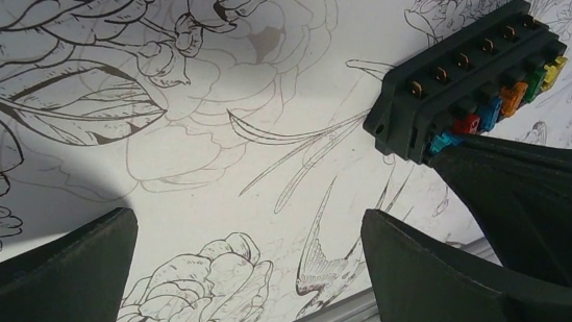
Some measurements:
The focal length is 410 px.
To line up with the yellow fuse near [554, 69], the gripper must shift right.
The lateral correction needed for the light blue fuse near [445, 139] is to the right.
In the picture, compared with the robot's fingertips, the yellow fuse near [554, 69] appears higher.
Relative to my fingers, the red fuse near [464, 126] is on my right.
